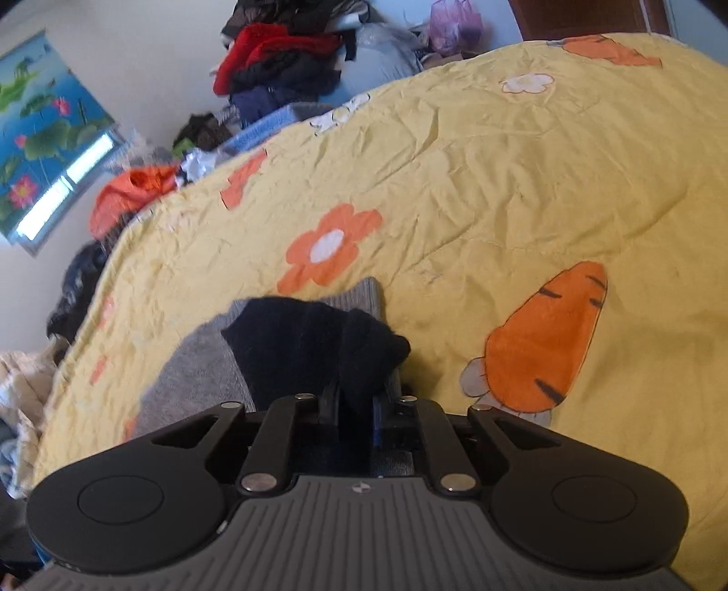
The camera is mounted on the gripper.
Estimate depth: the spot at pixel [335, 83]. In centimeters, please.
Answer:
139.9 centimetres
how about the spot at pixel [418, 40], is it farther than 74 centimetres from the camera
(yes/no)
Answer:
yes
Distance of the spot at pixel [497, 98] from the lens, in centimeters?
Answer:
28.9 centimetres
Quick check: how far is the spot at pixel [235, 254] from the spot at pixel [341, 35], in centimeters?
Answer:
164.1 centimetres
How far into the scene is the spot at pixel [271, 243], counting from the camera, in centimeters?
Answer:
34.2 centimetres
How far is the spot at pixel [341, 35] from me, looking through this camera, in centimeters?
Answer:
133.8 centimetres
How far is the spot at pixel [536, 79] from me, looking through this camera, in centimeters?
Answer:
28.0 centimetres
